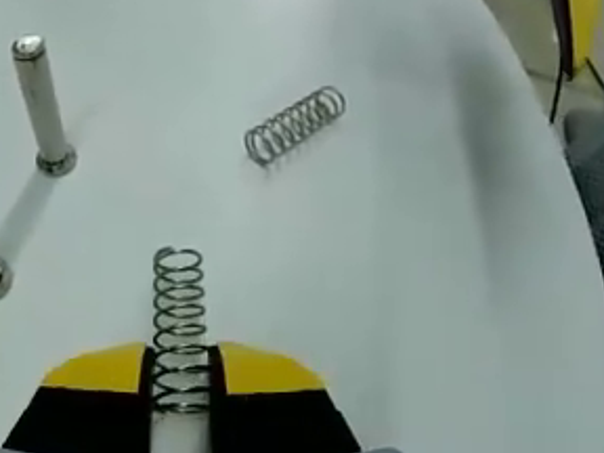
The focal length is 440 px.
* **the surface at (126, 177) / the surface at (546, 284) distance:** 7.3 inches
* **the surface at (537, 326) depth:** 6.5 inches
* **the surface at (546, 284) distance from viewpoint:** 7.0 inches
